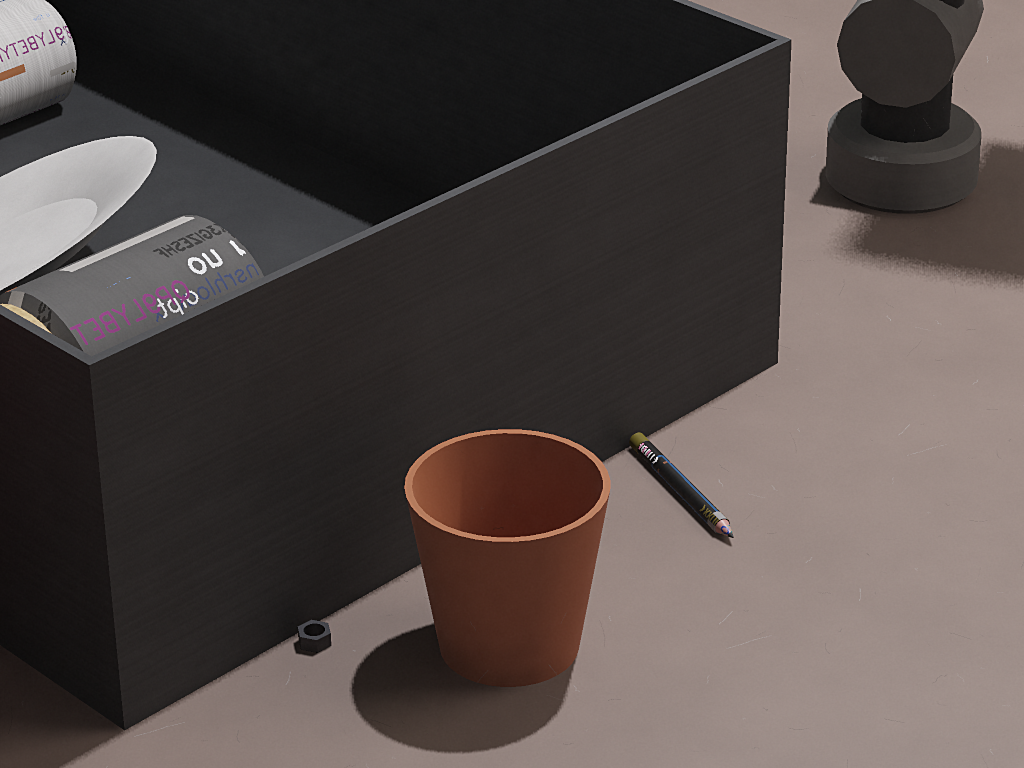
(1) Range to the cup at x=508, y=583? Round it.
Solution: approx. 1.2 meters
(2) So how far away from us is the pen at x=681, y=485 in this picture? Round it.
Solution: approx. 1.3 meters
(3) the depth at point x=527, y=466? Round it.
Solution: approx. 1.2 meters
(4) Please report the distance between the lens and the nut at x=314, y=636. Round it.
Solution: approx. 1.2 meters
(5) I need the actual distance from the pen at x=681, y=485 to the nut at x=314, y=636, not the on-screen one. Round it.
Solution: approx. 0.2 meters
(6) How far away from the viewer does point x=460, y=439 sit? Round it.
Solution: approx. 1.2 meters
